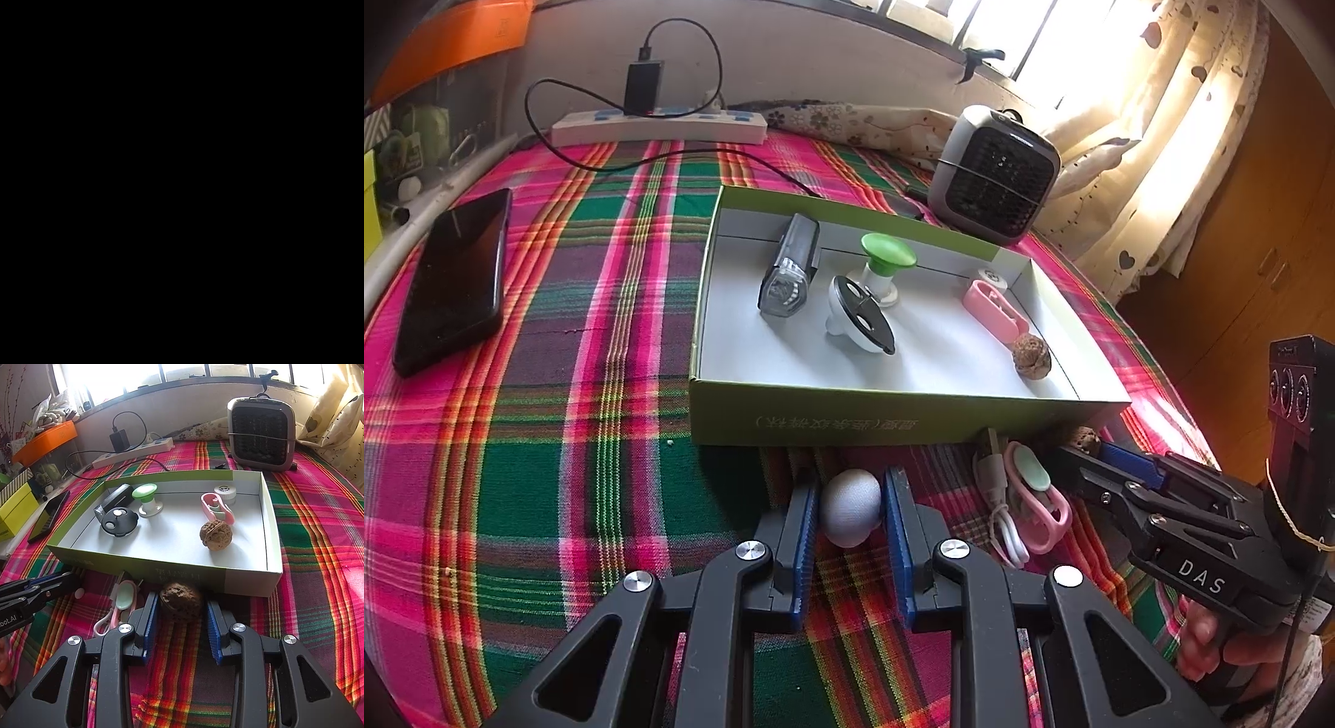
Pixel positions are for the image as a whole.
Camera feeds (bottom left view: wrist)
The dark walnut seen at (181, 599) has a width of 3 cm.
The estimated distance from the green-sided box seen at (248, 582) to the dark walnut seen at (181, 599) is 5 cm.
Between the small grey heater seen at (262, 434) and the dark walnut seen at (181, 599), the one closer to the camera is the dark walnut.
